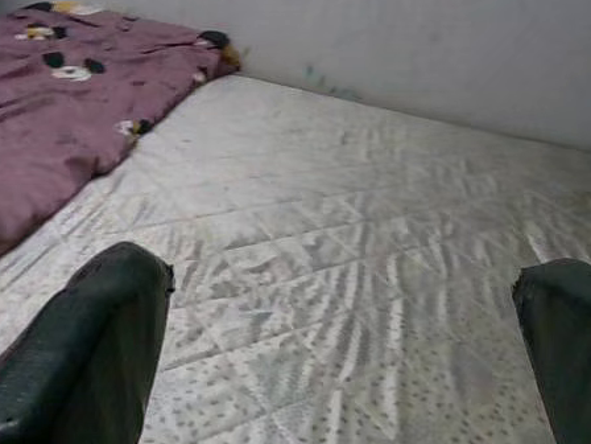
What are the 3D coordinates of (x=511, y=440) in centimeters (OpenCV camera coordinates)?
(23.9, 24.2, 58.2)

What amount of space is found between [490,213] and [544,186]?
0.825 feet

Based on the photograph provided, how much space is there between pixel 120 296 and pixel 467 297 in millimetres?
785

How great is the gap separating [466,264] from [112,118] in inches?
28.92

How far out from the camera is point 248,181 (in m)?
1.005

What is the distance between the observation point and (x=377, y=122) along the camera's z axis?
55.30 inches

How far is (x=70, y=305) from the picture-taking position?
0.072 m

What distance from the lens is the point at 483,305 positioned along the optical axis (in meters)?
0.792

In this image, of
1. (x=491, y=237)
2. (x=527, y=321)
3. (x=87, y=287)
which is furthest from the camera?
(x=491, y=237)

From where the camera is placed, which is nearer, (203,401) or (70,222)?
(203,401)

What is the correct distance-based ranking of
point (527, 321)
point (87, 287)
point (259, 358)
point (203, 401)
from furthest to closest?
point (259, 358), point (203, 401), point (527, 321), point (87, 287)

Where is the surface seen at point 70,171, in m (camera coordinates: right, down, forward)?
(-0.366, -0.082, 0.887)

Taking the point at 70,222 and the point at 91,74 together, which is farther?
the point at 91,74

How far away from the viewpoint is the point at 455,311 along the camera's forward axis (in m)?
0.768

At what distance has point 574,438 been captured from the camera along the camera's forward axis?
8.2cm

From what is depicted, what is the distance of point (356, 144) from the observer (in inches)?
49.16

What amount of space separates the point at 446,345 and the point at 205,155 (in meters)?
0.602

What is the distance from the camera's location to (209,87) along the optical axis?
1.409 metres

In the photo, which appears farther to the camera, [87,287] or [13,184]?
[13,184]

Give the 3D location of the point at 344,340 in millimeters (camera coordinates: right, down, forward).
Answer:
(63, 150, 676)

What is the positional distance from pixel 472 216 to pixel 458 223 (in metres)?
0.056

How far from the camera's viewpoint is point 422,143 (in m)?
1.326

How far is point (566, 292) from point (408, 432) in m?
0.535
